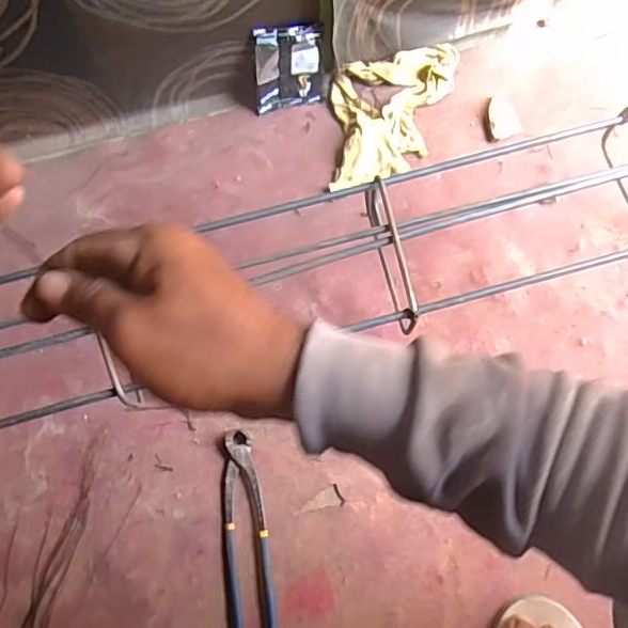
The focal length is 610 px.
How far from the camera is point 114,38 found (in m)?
0.709

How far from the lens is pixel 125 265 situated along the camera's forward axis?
28.4 cm

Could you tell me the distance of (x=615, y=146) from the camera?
0.791 meters

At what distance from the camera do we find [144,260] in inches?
11.02

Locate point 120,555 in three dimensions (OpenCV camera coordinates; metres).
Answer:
(-0.215, 0.268, 0.670)

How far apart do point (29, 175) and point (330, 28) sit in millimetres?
442

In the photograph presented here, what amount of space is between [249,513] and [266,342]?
18.17 inches

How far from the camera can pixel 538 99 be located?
32.64 inches

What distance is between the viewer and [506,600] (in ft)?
2.131

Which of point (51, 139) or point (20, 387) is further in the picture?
point (51, 139)

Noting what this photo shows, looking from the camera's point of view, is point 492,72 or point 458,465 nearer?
point 458,465

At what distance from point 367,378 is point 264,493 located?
0.456 m

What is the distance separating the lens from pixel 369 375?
267mm

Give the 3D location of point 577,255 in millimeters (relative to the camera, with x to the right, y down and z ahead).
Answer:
(332, -73, 762)

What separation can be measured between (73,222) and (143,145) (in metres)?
0.140

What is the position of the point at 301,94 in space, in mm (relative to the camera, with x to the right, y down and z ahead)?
(-17, -296, 816)

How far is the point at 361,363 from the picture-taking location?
0.268 m

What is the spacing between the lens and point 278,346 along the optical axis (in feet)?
0.886

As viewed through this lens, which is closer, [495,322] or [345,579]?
[345,579]

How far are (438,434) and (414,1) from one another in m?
0.676

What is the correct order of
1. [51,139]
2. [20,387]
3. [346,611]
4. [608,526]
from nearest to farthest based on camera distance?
[608,526], [346,611], [20,387], [51,139]

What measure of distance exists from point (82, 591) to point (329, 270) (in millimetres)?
457

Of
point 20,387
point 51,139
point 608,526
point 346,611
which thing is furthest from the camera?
point 51,139
